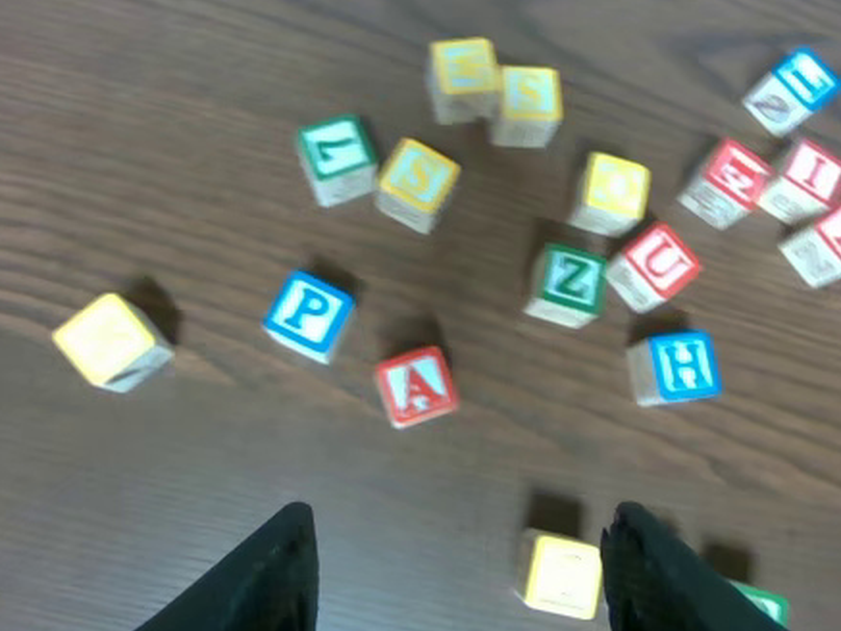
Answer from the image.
Question: Approaching the yellow cube at (560, 560) to sweep it over to the block at (108, 339): come at it from the right or left, in camera terms?
Answer: right

Question: A list of the two items meant to run from left to right was accidentally written right to left. Which item heads that mistaken list, the yellow cube at (560, 560) or the block at (108, 339)?
Answer: the yellow cube

